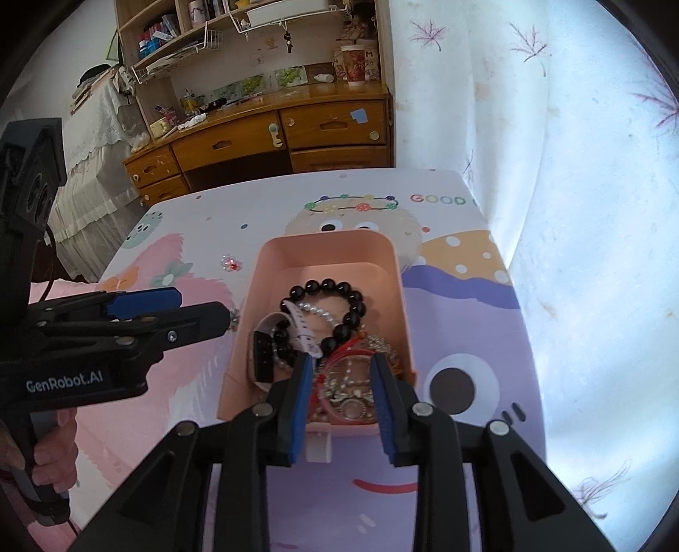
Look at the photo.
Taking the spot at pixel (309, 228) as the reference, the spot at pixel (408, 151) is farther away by 0.12 meters.
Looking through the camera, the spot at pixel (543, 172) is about 0.14 meters away.
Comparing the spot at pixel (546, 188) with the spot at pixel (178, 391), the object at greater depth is the spot at pixel (178, 391).
